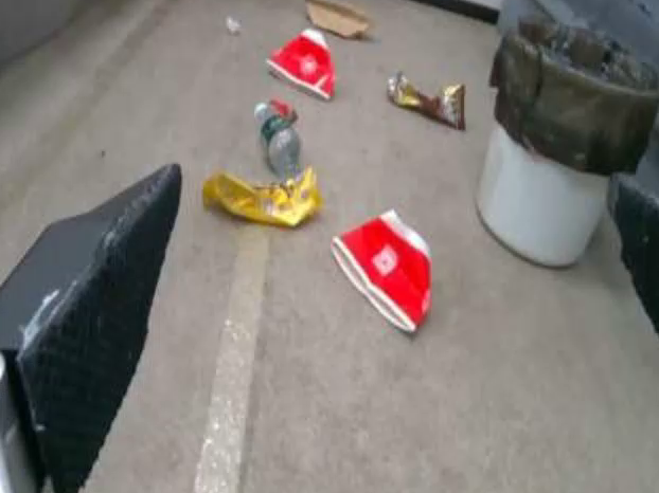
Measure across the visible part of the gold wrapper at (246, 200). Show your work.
Actual span ≈ 17.4 cm
Edge pixels: (205, 203), (320, 196)
Span in the image = sqrt((320 - 205)^2 + (203 - 196)^2) = 115 px
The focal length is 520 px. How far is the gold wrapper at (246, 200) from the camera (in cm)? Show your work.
Depth = focal length * actual span / span in the image = 520 * 17.4 / 115 = 78.7 cm
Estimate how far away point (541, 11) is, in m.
1.555
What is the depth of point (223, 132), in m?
0.941
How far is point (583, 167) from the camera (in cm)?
77.3
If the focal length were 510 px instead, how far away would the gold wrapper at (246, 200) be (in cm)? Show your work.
Depth = focal length * actual span / span in the image = 510 * 17.4 / 115 = 77.2 cm
